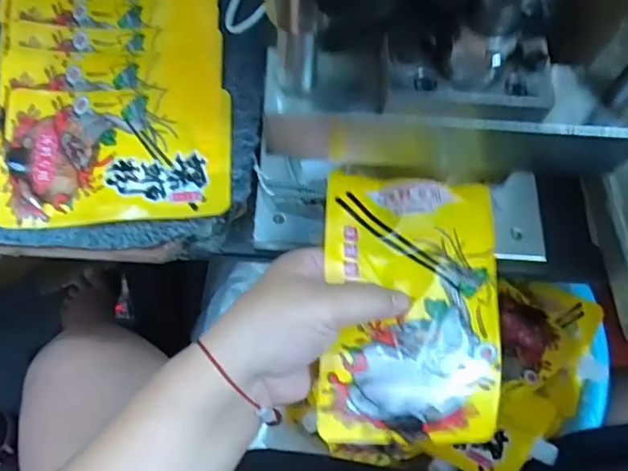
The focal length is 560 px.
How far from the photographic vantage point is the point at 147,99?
0.448m

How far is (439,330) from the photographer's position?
35.5 cm

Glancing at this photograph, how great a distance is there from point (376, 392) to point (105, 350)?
0.276m

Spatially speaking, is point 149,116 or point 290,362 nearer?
point 290,362

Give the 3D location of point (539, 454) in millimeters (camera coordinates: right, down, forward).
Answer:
(203, 199, 520)

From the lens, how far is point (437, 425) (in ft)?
1.164

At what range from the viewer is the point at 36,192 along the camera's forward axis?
0.415 meters

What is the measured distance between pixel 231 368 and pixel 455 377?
5.60 inches

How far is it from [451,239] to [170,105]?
24.7 centimetres

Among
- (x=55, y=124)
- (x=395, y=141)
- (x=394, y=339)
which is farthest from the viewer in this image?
(x=55, y=124)

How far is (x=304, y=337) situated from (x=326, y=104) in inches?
5.16

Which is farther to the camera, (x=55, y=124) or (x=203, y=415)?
(x=55, y=124)

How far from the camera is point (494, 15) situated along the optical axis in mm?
245

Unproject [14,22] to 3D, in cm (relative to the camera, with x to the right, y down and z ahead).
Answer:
(-25.3, -18.0, 46.0)

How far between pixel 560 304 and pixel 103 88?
47.6cm

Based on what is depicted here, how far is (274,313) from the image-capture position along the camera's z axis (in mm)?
313

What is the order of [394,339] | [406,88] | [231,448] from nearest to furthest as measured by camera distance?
[406,88]
[231,448]
[394,339]

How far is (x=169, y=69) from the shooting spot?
465mm

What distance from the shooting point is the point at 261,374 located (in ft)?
1.042

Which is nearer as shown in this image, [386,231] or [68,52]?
[386,231]

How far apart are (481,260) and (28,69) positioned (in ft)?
1.250

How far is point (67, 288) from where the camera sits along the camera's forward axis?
3.148ft

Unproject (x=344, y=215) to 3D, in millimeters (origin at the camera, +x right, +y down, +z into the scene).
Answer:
(20, -13, 374)
